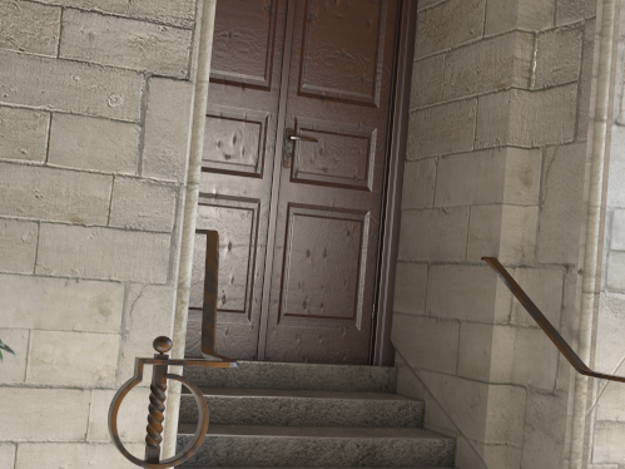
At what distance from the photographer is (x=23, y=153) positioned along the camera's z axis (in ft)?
9.18

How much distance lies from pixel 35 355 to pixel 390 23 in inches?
90.2

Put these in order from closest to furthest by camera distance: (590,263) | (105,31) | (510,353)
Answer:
(105,31)
(590,263)
(510,353)

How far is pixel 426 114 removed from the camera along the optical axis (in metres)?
4.37

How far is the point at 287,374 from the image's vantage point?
4271 mm

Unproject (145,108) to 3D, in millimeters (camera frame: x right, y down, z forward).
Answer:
(-432, -328, 2913)

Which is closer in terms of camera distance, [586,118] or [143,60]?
[143,60]

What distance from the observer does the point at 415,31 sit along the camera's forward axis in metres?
4.52

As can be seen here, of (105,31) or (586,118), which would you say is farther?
(586,118)

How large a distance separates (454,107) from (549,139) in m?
0.55

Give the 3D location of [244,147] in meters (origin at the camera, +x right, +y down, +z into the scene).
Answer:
(-0.26, -0.33, 4.28)

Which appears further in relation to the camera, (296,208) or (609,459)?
(296,208)

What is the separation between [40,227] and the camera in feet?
9.23

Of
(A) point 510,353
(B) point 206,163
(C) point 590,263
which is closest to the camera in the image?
(C) point 590,263

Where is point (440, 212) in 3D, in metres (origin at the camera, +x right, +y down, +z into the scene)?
(0.49, -0.08, 4.19)

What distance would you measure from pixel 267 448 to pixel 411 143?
1425 mm

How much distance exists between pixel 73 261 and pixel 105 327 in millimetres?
190

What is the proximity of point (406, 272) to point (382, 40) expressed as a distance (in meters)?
0.95

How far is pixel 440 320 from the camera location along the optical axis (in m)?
4.12

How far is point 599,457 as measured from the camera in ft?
11.4

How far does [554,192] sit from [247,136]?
1248mm

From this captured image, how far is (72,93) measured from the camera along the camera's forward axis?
284 centimetres

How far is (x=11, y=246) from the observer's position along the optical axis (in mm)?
2788
